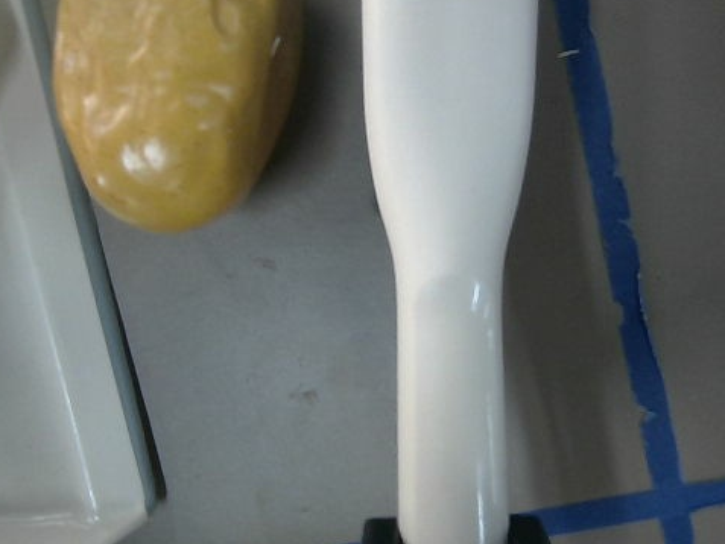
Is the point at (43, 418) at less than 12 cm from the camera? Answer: no
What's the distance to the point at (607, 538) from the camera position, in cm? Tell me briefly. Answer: Depth: 22.2 cm.
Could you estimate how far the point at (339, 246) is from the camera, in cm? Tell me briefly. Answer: Looks like 22.6 cm.
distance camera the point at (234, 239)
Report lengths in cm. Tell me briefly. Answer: The point at (234, 239) sits about 23.1 cm away.
